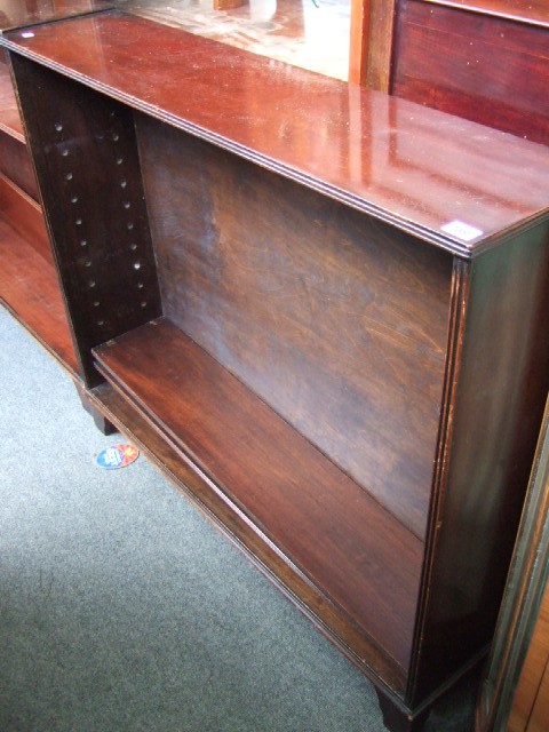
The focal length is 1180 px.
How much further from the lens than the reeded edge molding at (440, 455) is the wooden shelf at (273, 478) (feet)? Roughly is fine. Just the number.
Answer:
2
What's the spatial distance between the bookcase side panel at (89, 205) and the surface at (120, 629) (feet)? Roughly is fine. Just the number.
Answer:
3
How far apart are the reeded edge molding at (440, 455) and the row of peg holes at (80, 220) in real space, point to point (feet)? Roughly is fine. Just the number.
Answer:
4
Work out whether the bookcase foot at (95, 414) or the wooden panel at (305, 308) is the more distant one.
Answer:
bookcase foot
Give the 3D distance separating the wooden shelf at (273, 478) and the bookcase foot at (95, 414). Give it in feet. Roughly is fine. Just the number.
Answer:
2
